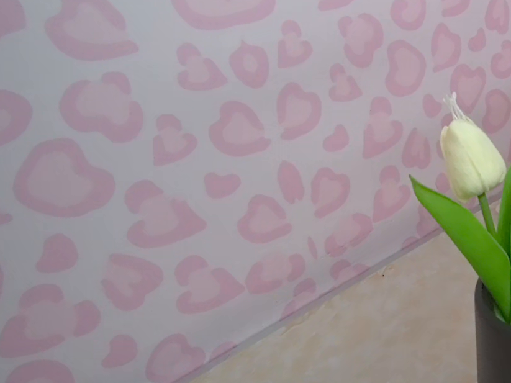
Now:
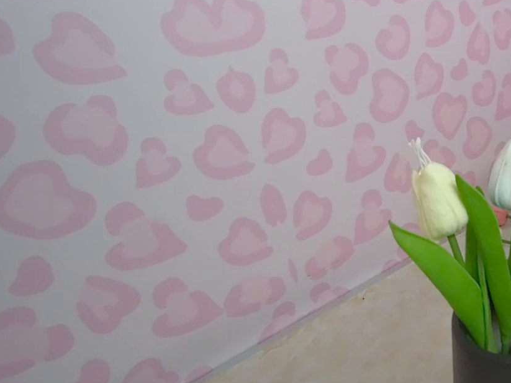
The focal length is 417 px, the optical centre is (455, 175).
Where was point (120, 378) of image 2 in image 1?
[147, 353]
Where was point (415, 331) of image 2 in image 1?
[436, 308]
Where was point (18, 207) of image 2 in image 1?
[39, 185]
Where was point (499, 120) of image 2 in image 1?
out of view
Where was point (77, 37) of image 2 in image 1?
[87, 12]
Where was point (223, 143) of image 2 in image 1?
[239, 119]
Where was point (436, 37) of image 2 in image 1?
[453, 6]
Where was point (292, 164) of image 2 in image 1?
[309, 140]
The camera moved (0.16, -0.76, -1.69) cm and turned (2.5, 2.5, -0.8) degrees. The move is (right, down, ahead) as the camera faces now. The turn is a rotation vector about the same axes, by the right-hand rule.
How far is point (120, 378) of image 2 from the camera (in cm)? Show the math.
Same point in image 1: (147, 353)
Lens distortion: small, but non-square pixels can throw off triangulation
Depth ≈ 47.4 cm
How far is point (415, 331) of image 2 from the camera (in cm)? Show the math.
Same point in image 1: (436, 308)
Lens distortion: small, but non-square pixels can throw off triangulation
Depth ≈ 53.3 cm
